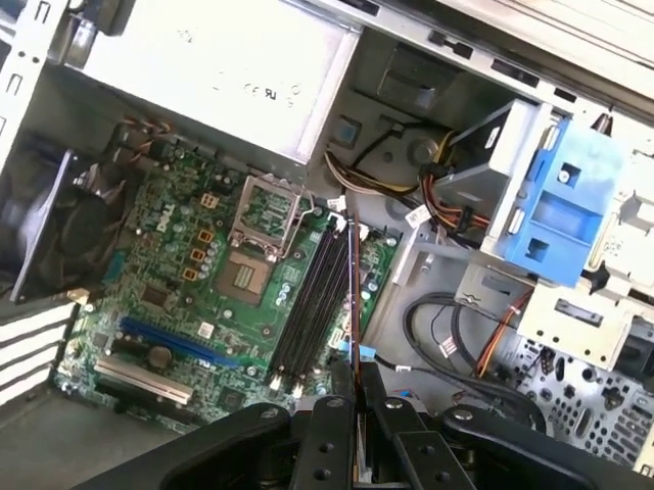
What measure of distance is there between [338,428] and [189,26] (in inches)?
8.36

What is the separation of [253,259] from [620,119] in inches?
10.92

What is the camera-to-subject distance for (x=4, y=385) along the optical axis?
0.987 ft

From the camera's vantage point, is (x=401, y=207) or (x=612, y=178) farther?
(x=401, y=207)

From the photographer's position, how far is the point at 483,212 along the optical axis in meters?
0.344

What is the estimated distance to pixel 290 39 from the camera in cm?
21.4

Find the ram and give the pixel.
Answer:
[353,296]

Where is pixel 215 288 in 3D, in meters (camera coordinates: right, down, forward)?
(-0.101, 0.034, 0.361)

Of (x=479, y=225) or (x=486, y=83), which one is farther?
(x=479, y=225)

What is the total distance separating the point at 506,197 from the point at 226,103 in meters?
0.158

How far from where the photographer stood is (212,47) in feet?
0.700

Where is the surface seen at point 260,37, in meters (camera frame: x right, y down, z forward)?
(-0.036, -0.113, 0.214)

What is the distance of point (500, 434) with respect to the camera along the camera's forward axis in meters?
0.098

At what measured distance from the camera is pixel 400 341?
0.385 metres

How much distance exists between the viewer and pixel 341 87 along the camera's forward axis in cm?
23.0

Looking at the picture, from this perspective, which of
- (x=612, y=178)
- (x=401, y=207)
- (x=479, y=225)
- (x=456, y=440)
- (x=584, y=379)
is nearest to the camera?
(x=456, y=440)

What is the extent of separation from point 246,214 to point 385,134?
5.70 inches

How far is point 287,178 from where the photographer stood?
0.319 meters
